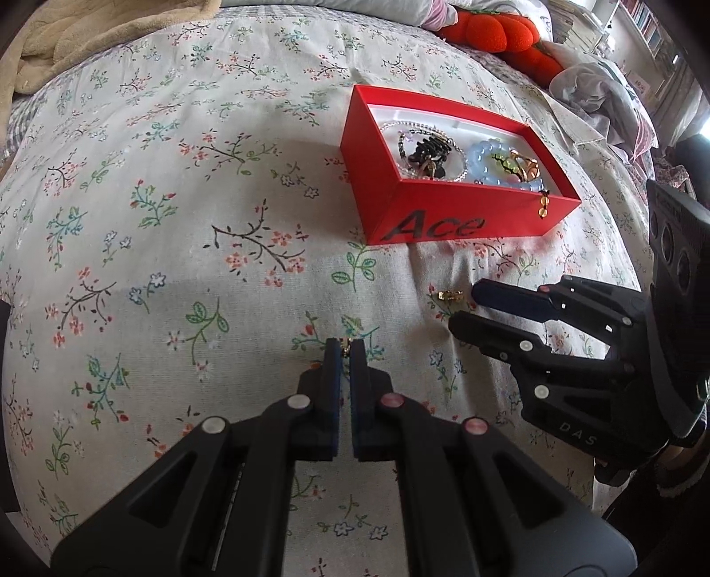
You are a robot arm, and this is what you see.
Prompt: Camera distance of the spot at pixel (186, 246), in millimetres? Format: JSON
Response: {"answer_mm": 129}

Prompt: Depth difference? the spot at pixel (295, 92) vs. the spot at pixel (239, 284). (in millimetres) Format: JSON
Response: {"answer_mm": 101}

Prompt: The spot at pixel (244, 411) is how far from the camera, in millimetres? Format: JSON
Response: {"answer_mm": 110}

